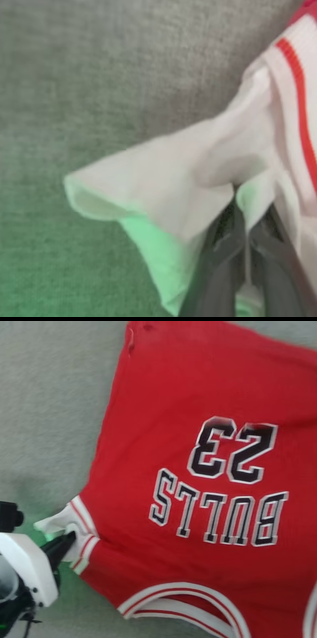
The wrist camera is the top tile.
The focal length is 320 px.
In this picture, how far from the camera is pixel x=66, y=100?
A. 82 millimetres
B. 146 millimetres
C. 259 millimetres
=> A.
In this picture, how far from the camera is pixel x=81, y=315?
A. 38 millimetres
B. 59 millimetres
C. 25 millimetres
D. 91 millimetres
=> D.
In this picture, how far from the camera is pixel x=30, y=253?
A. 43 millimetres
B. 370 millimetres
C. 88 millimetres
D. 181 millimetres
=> C.
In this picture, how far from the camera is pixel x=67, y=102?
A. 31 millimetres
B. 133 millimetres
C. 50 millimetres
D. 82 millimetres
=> D.
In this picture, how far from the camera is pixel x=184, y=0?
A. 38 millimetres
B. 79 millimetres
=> B.
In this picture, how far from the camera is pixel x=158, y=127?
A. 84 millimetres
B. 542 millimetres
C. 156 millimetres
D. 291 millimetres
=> A.
